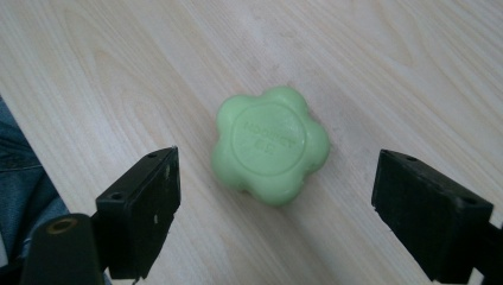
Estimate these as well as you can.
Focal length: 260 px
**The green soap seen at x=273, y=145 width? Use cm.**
Around 5.8 cm

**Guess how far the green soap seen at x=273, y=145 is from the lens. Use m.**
Around 0.131 m

